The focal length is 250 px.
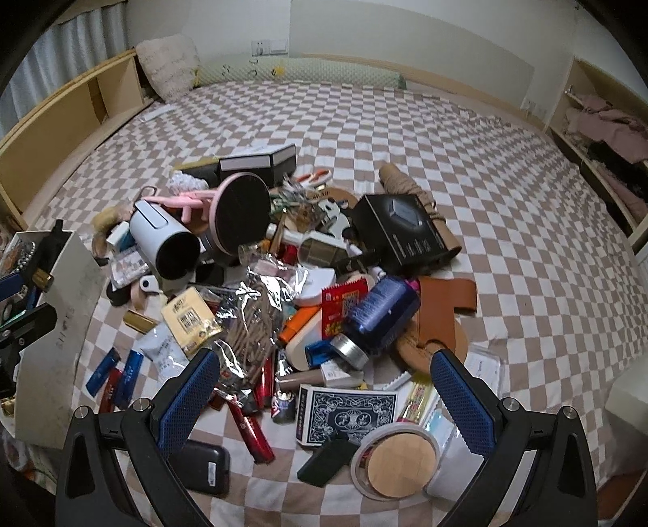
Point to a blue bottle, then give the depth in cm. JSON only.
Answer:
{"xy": [380, 310], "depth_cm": 22.1}

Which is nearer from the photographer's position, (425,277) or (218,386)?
(218,386)

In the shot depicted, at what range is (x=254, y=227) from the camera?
0.933 ft

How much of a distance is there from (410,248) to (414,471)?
23.9 centimetres

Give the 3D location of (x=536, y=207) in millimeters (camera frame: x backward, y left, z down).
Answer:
(-443, -523, -179)

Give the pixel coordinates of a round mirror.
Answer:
(394, 459)

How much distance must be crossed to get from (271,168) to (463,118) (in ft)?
2.618

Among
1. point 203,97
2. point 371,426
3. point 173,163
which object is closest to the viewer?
point 371,426

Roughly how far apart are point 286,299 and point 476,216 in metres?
0.380

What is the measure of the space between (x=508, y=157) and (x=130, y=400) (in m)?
1.035

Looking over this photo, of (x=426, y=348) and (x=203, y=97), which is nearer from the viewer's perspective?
(x=426, y=348)

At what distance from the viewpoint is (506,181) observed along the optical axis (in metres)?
0.484

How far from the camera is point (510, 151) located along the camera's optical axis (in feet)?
1.927

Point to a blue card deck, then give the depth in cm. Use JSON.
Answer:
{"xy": [348, 412], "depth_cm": 20.6}

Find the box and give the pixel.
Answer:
(64, 308)

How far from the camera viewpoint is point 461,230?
382 millimetres

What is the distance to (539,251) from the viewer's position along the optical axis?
1.202 ft

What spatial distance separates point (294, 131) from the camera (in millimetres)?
518

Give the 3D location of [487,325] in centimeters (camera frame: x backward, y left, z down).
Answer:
(-28.6, -21.8, 6.2)

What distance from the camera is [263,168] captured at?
33.3 cm

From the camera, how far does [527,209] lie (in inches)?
17.05
